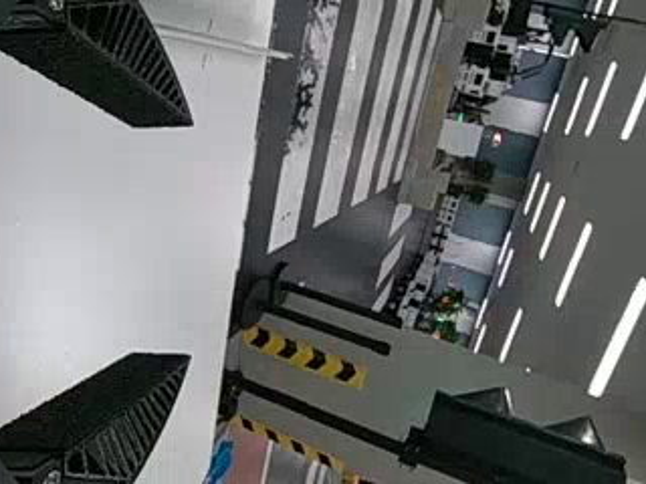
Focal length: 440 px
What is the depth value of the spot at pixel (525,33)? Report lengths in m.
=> ~8.926 meters
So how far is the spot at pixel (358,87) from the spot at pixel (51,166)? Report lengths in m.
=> ~3.254 meters
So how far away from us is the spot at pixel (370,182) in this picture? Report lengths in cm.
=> ~465.5 centimeters
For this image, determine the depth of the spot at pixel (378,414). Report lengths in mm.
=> ~2374 millimeters
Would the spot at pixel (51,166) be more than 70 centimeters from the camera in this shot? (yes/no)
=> No
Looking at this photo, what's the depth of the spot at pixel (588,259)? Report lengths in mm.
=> ~5362 millimeters
